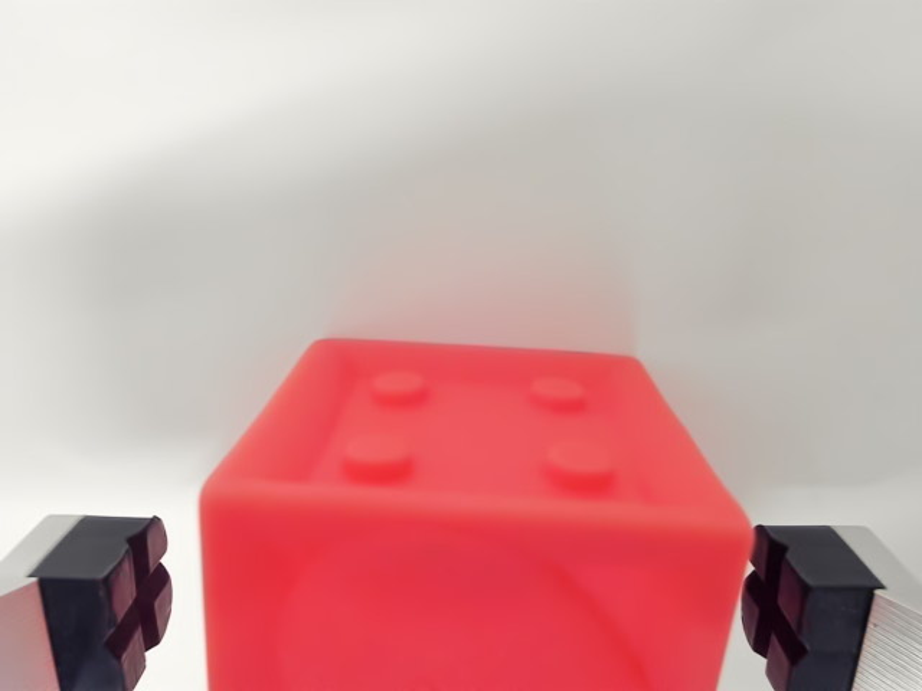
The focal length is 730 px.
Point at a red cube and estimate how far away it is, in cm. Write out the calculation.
Pixel: (434, 517)
Edges: (202, 515), (744, 515)
Size in the image = 744 − 202 = 542 px
Real size ≈ 5.3 cm
Distance from the camera = focal length × real size ÷ size in the image = 730 × 5.3 ÷ 542 = 7.1 cm
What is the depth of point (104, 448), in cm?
12.9
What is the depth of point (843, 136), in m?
0.111
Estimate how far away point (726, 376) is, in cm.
12.3
